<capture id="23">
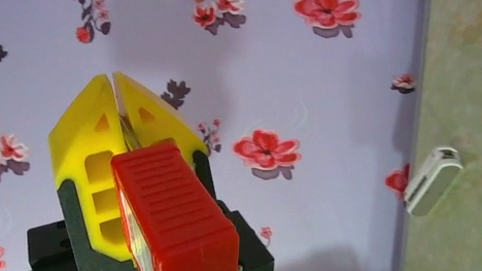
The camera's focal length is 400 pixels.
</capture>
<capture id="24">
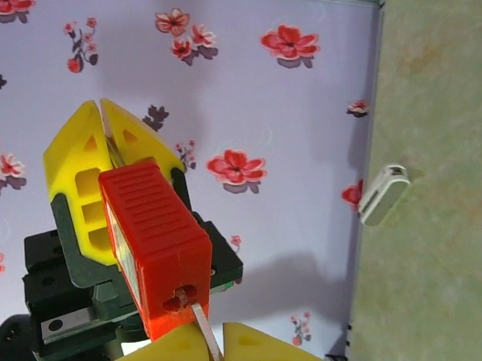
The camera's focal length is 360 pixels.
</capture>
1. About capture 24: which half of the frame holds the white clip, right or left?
Right.
